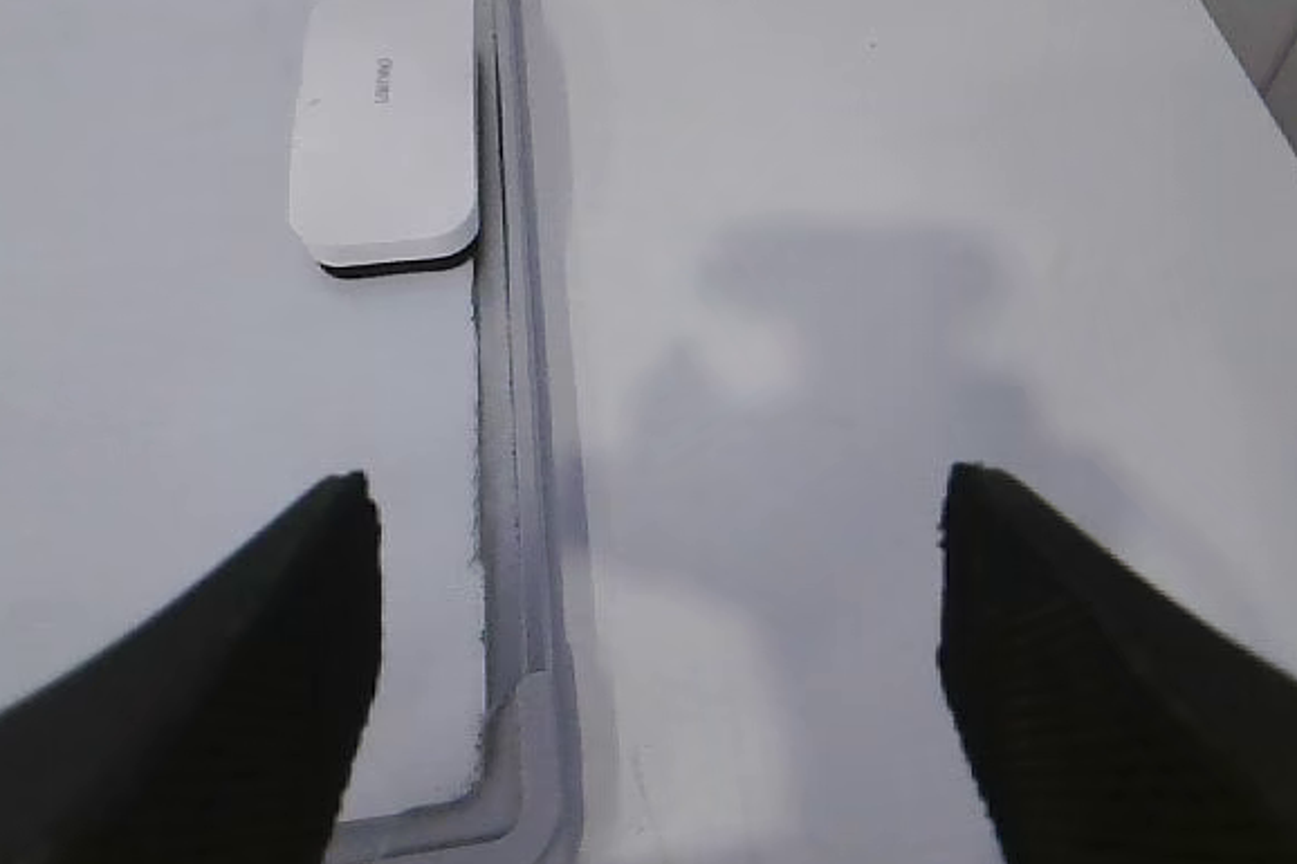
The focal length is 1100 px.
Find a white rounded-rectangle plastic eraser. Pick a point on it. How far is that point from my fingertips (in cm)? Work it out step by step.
Where the fingertips would meet: at (656, 539), depth ≈ 12.1 cm
White rounded-rectangle plastic eraser: at (384, 120), depth ≈ 37.8 cm
Forward = object depth - fingertip depth = 37.8 - 12.1 = 25.7 cm
Right of the fingertips ≈ -9.6 cm
Down from the fingertips ≈ -9.0 cm
Total distance = √(forward² + right² + down²) = √(25.7² + (-9.6)² + (-9.0)²) = 28.9 cm
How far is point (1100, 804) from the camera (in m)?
0.083
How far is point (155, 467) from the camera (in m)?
0.336
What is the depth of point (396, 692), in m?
0.289
